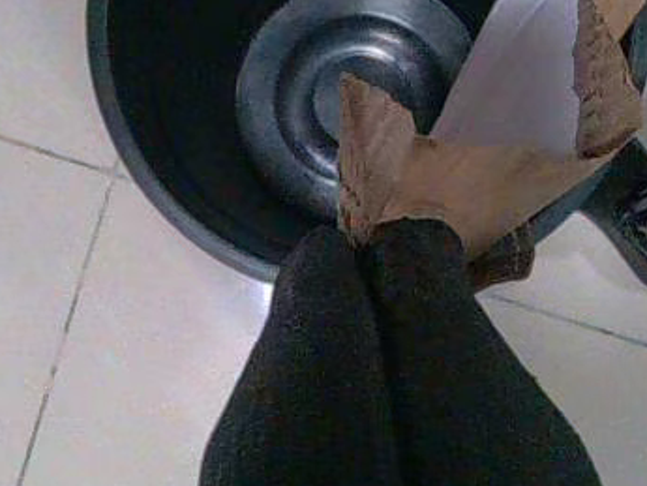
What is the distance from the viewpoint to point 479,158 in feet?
0.355

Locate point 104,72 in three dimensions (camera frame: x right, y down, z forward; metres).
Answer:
(-0.099, -0.077, 0.336)

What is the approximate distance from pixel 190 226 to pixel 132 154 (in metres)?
0.041

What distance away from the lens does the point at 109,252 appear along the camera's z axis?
0.581 meters

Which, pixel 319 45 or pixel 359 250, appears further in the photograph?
pixel 319 45

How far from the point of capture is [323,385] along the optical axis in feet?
0.211

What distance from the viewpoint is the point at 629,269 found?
0.555 m

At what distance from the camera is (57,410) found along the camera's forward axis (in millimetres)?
588

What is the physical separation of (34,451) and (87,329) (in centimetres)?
10.4

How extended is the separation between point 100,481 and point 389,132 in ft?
1.823

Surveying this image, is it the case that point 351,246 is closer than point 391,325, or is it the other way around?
point 391,325

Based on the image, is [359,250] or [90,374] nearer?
[359,250]

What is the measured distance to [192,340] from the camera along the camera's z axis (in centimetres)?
58.3

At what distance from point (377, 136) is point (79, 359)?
20.85 inches

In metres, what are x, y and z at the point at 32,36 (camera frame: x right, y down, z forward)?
(-0.225, -0.159, 0.574)

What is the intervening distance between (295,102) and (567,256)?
0.747 ft

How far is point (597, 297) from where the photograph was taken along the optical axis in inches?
21.97

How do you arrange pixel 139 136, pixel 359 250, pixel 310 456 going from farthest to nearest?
pixel 139 136, pixel 359 250, pixel 310 456

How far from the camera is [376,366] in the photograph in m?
0.069

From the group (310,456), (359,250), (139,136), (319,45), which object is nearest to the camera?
(310,456)

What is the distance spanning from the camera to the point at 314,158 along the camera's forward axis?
22.10 inches

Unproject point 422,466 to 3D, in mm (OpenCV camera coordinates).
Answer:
(8, 18, 62)
